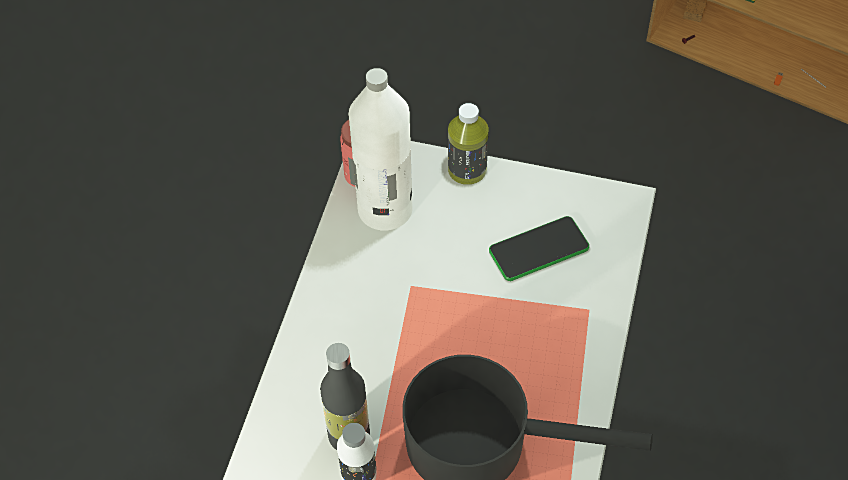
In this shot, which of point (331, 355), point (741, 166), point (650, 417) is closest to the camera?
point (331, 355)

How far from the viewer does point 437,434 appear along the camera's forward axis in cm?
179.1

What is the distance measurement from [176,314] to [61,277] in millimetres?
303

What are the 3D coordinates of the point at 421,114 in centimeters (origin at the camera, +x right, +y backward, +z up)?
(-0.6, -326.6, 32.4)

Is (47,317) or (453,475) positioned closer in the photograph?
(453,475)

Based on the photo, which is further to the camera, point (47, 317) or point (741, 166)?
point (741, 166)

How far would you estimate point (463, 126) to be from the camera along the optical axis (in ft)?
6.42

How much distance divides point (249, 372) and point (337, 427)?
1.16 m

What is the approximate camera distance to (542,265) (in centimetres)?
194.7

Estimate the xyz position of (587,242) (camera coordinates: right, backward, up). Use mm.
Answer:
(255, -1971, -4)

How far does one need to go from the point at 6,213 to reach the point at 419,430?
169.0cm

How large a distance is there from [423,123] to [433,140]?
6.2 cm

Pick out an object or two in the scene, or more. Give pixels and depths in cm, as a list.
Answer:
- phone (538, 248): 196.6 cm

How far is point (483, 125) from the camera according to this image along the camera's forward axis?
6.470ft

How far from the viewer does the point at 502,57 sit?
3.38 meters

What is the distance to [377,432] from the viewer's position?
1.80 metres

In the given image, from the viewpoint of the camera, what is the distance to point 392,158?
6.091ft

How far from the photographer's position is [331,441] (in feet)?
5.82
